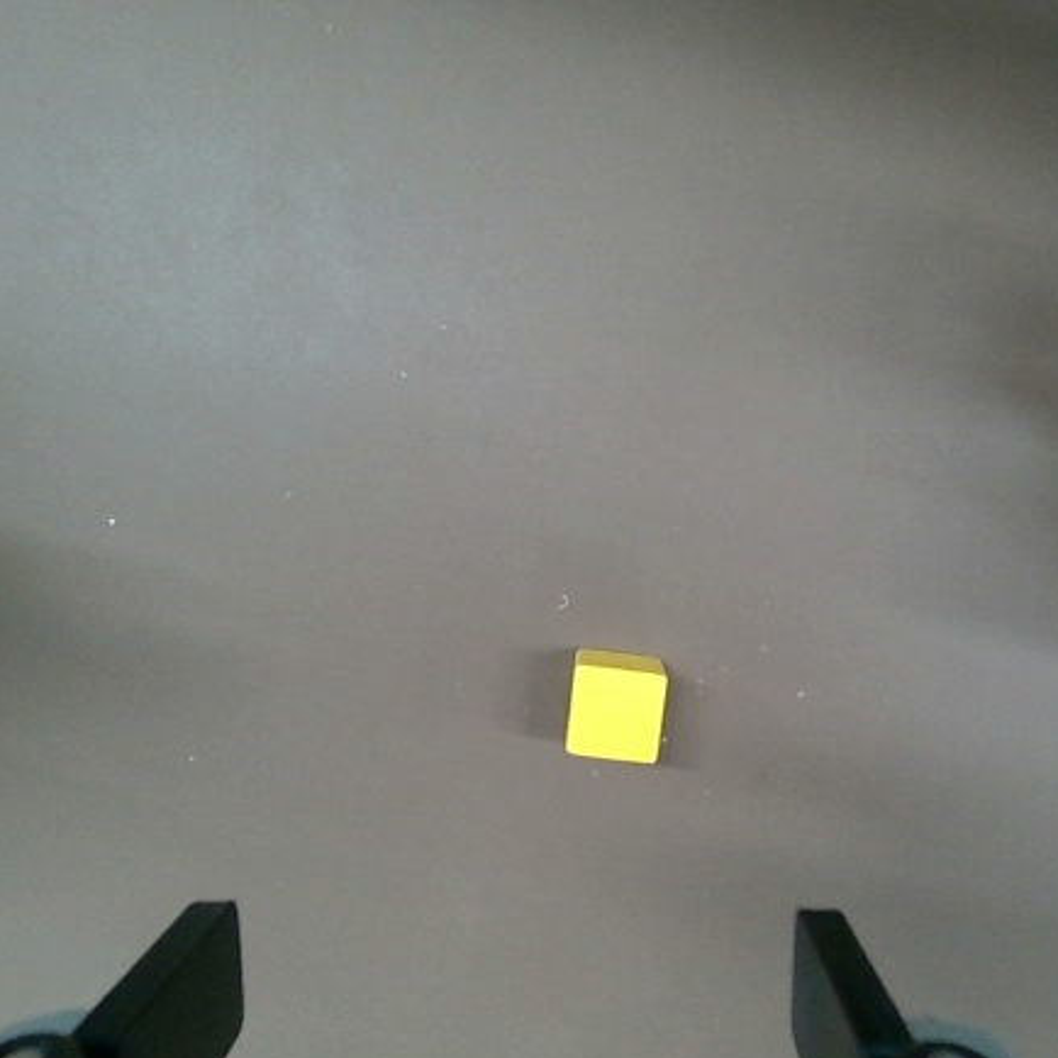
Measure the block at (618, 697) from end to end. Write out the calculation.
Physical size ≈ 5.9 cm
Edges: (611, 760), (623, 653)
Size in the image = √((623 − 611)² + (760 − 653)²) = 108 px
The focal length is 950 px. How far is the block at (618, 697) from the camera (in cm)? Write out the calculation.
Distance from the camera = focal length × physical size / size in the image = 950 × 5.9 / 108 = 51.9 cm
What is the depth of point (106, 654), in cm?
55.8
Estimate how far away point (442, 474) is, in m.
0.540
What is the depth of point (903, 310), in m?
0.522
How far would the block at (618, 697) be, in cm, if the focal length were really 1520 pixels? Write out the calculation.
Distance from the camera = focal length × physical size / size in the image = 1520 × 5.9 / 108 = 83.0 cm
